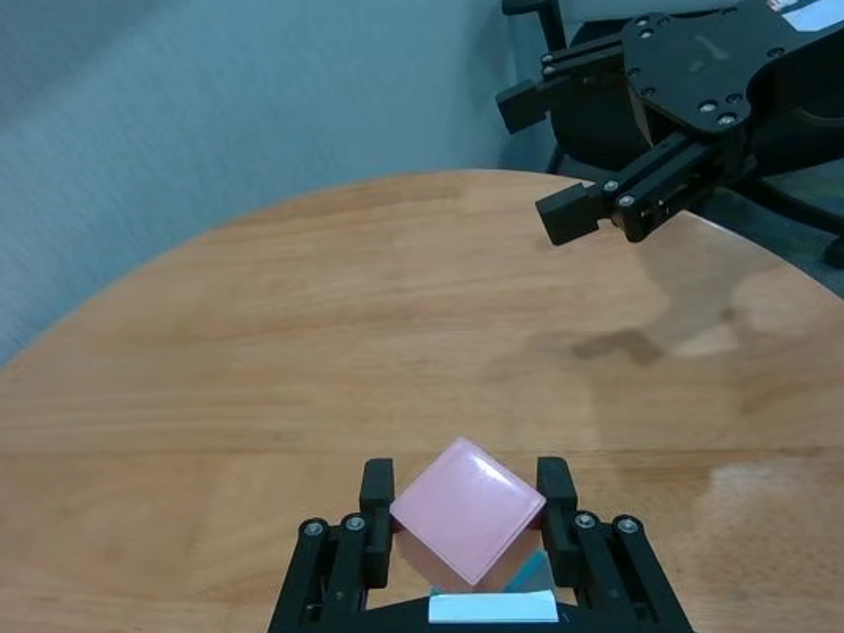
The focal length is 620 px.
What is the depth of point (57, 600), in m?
0.30
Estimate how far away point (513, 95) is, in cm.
27.4
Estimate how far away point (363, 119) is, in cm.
83.0
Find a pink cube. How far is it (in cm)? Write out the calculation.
Pixel: (467, 511)
Endpoints: (415, 480), (520, 567)
Apparent size = √((520 − 415)² + (567 − 480)²) = 136 px
True size ≈ 3.6 cm
Distance from the camera = focal length × true size / apparent size = 620 × 3.6 / 136 = 16.4 cm
